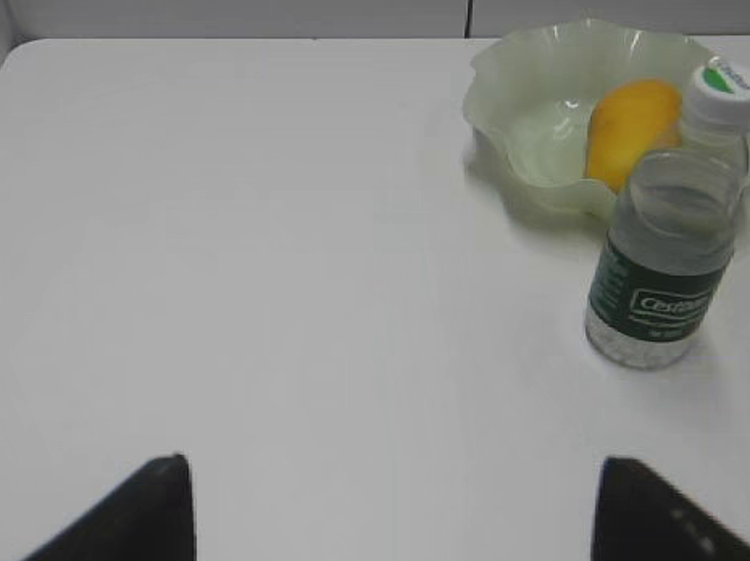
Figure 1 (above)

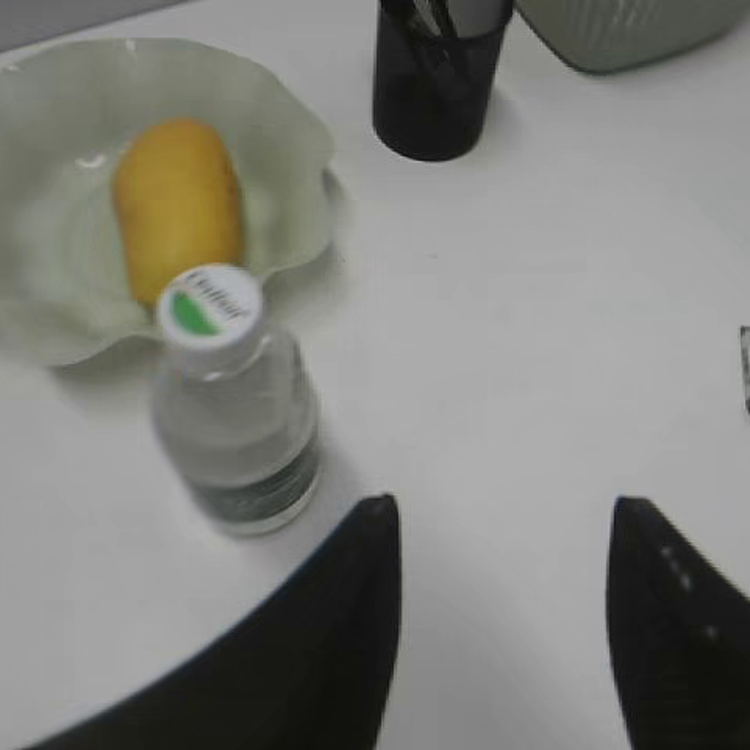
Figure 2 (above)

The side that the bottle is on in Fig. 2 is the left.
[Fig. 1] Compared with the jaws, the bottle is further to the right in the image.
